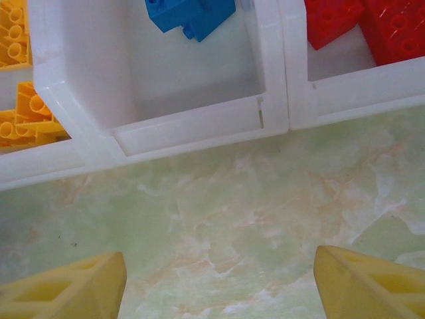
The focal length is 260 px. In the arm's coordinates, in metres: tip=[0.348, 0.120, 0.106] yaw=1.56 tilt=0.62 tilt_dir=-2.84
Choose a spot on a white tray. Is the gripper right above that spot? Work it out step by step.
White tray: pixel (200, 127)
Where the gripper would land: (247, 230)
Error right in the picture ~ -0.022 m
Error up in the picture ~ 0.066 m
Picture right, in the arm's axes = (cos(yaw), sin(yaw)) = (cos(1.56), sin(1.56)) = (0.011, 1.000)
Picture up, in the arm's axes = (-sin(yaw), cos(yaw)) = (-1.000, 0.011)
Move = error right * picture right + error up * picture up = -0.022 * (0.011, 1.000) + 0.066 * (-1.000, 0.011) = (-0.066, -0.021) m
Goal = tip + move = (0.348, 0.120) + (-0.066, -0.021) = (0.282, 0.099) m
Length of the move = sqrt((-0.066)**2 + (-0.021)**2) = 0.069 m
Lined up (within 0.02 m)? 0.069 >= 0.02, so no
